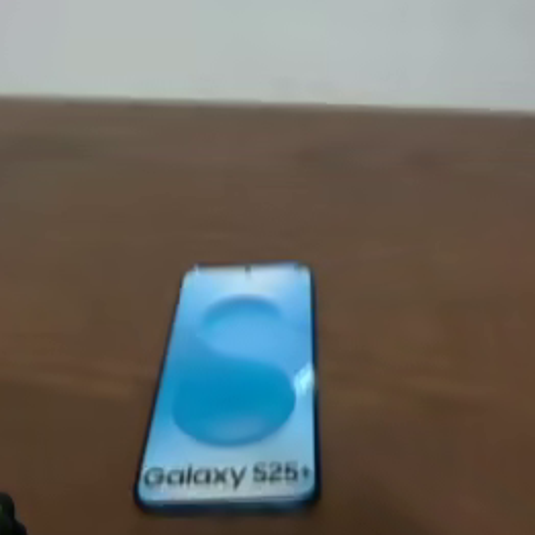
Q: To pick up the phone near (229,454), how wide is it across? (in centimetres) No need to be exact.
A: Around 7 centimetres.
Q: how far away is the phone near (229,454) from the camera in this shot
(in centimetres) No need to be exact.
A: Around 28 centimetres.
